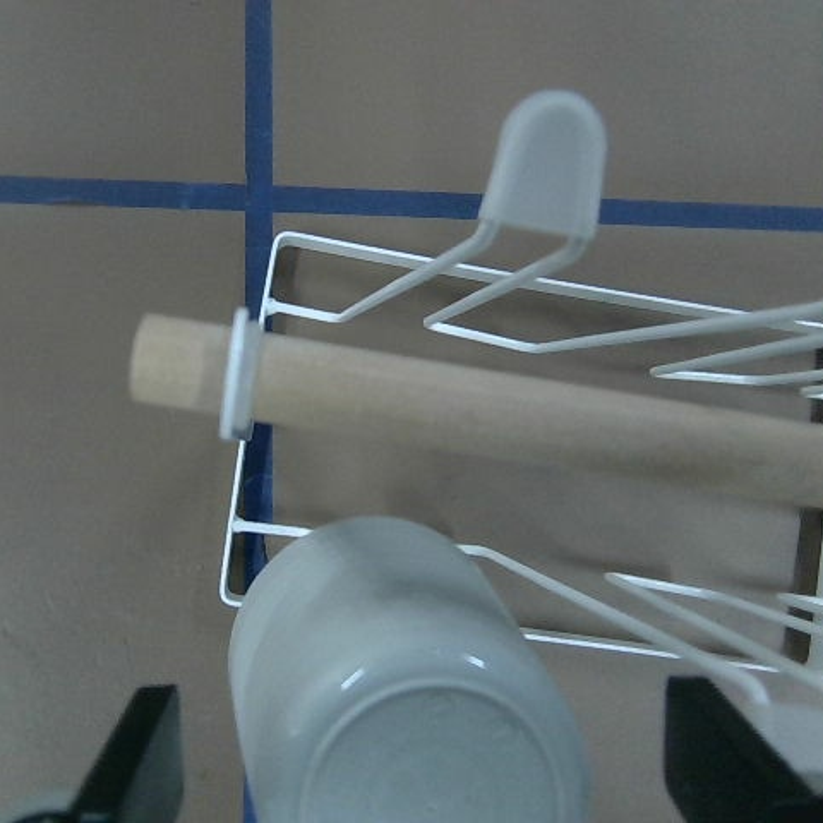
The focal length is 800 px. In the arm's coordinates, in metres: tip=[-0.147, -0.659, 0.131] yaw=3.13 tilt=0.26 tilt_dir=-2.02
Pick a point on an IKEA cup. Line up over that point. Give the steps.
IKEA cup: at (396, 696)
Going straight down, the gripper lands at: (417, 698)
Error right in the picture: about -0.008 m
Error up in the picture: about 0.007 m
Picture right, in the arm's axes = (cos(yaw), sin(yaw)) = (cos(3.13), sin(3.13)) = (-1.000, 0.012)
Picture up, in the arm's axes = (-sin(yaw), cos(yaw)) = (-0.012, -1.000)
Move = error right * picture right + error up * picture up = -0.008 * (-1.000, 0.012) + 0.007 * (-0.012, -1.000) = (0.008, -0.007) m
New position = tip + move = (-0.147, -0.659) + (0.008, -0.007) = (-0.139, -0.666) m
Distance to move = sqrt(0.008^2 + (-0.007)^2) = 0.011 m
Already lined up (within 0.02 m)? 0.011 < 0.02, so yes
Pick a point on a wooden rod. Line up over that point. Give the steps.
Wooden rod: at (528, 412)
Going straight down, the gripper lands at: (417, 698)
Error right in the picture: about 0.010 m
Error up in the picture: about 0.052 m
Picture right, in the arm's axes = (cos(yaw), sin(yaw)) = (cos(3.13), sin(3.13)) = (-1.000, 0.012)
Picture up, in the arm's axes = (-sin(yaw), cos(yaw)) = (-0.012, -1.000)
Move = error right * picture right + error up * picture up = 0.010 * (-1.000, 0.012) + 0.052 * (-0.012, -1.000) = (-0.011, -0.052) m
New position = tip + move = (-0.147, -0.659) + (-0.011, -0.052) = (-0.158, -0.711) m
Distance to move = sqrt((-0.011)^2 + (-0.052)^2) = 0.053 m
Already lined up (within 0.02 m)? 0.053 >= 0.02, so no
